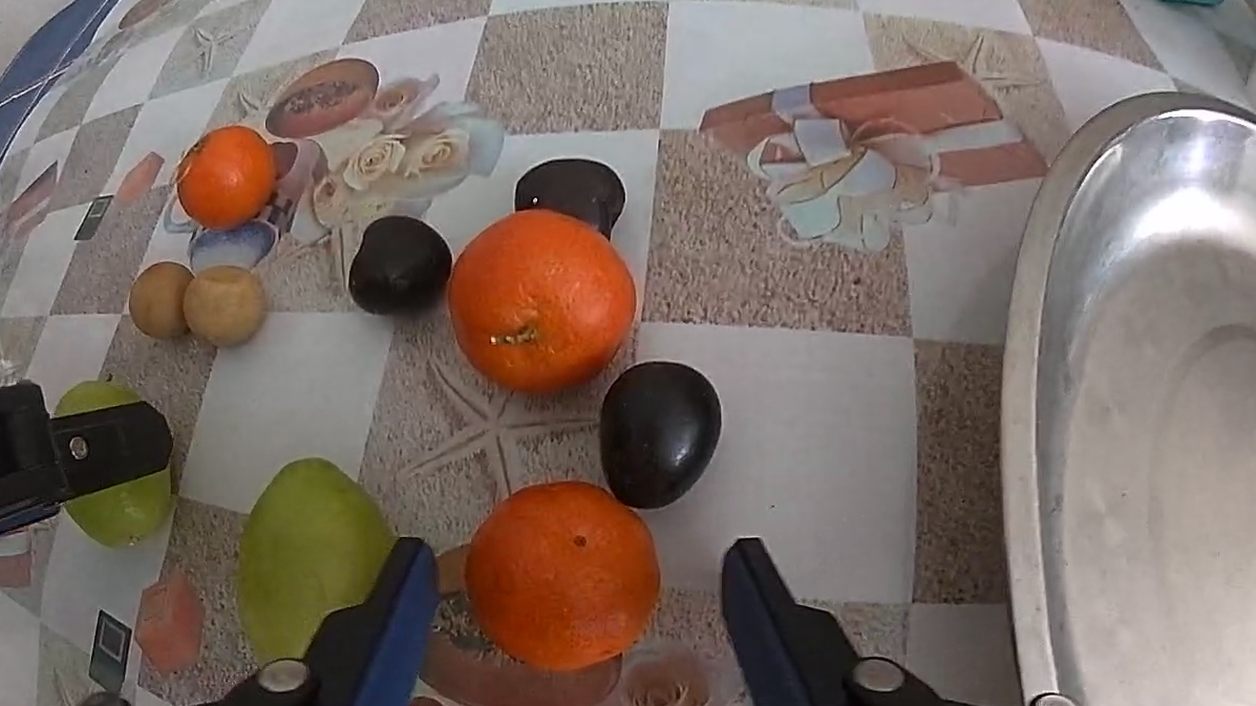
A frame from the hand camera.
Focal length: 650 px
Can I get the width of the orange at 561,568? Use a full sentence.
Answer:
Side to side, the width of the orange at 561,568 is about 1.4 in.
